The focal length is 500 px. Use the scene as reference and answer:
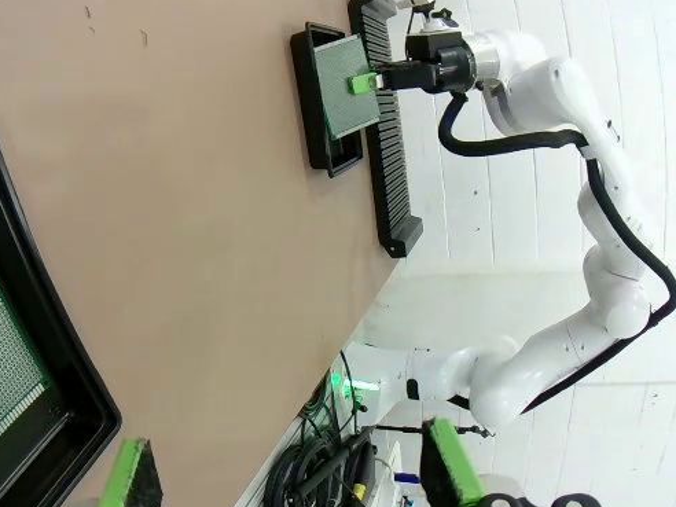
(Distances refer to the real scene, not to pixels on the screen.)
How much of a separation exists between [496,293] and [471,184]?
457 mm

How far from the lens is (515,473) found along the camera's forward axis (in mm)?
2398

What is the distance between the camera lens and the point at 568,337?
819mm

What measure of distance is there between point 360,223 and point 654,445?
2327 mm

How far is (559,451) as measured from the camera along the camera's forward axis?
227.7 cm

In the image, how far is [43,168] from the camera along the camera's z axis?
240 millimetres

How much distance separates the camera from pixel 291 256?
537 millimetres

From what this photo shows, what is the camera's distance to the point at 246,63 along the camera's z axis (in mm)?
456

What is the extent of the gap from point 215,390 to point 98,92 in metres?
0.25

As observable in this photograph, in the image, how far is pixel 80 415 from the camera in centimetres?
24.8

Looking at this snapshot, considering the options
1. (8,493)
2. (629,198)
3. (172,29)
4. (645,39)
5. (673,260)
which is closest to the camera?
(8,493)

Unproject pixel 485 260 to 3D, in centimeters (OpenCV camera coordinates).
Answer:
(62.8, 2.4, 205.3)

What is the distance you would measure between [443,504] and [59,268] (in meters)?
0.24

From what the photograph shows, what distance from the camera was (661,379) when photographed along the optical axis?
6.453ft

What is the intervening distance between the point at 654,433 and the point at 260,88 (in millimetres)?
2559

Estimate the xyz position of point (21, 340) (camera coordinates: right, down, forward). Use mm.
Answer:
(-166, 44, 221)

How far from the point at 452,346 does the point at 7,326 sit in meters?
2.04

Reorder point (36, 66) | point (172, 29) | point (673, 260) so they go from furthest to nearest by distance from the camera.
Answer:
point (673, 260) → point (172, 29) → point (36, 66)

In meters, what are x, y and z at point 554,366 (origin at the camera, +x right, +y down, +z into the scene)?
(0.402, 0.201, 0.842)

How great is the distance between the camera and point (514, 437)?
7.663 ft

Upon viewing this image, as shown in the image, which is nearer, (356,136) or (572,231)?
(356,136)

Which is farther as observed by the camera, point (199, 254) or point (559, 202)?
point (559, 202)

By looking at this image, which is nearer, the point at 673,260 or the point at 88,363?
the point at 88,363
